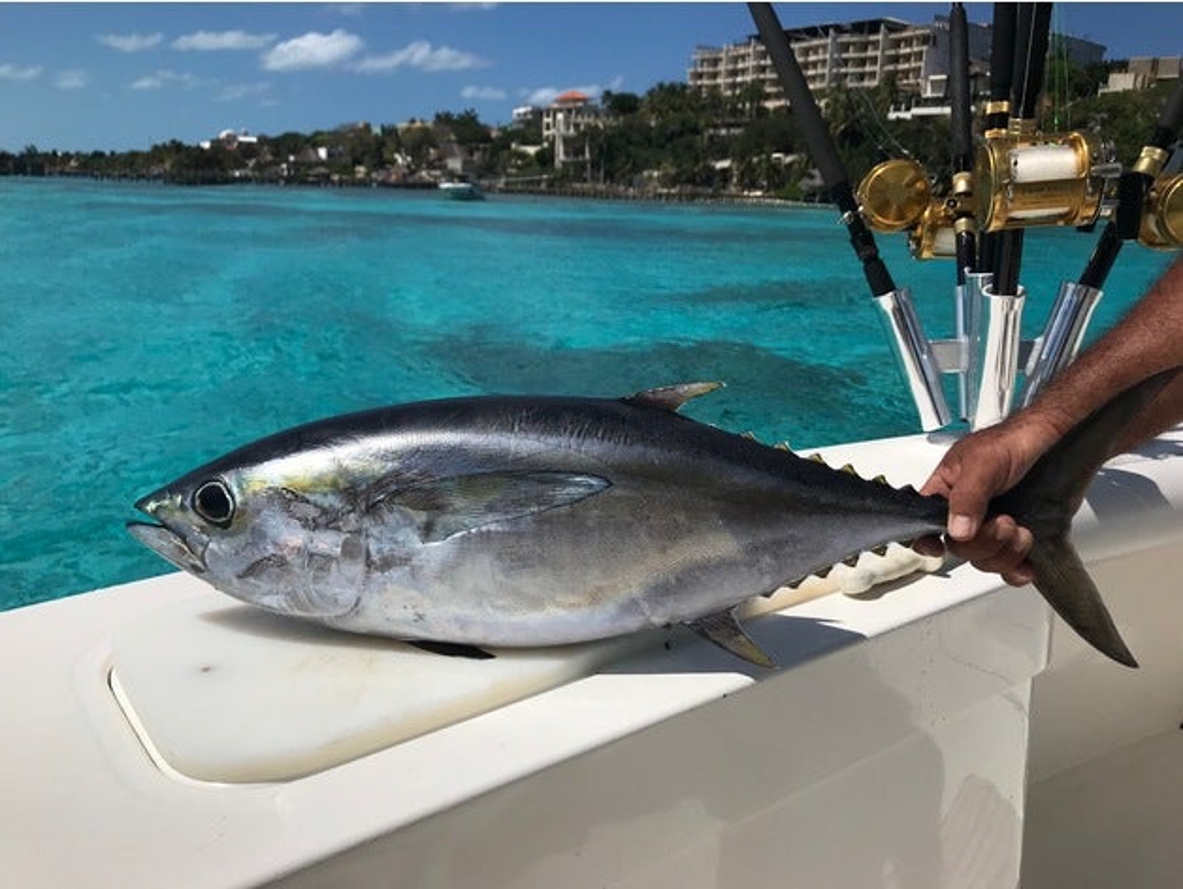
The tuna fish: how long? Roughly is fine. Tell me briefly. I make the tuna fish about 0.9 m.
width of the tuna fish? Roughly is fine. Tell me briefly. About 0.2 m, judging by the image.
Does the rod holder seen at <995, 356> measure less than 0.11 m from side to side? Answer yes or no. Yes
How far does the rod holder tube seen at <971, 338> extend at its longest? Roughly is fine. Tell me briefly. Around 0.2 m long.
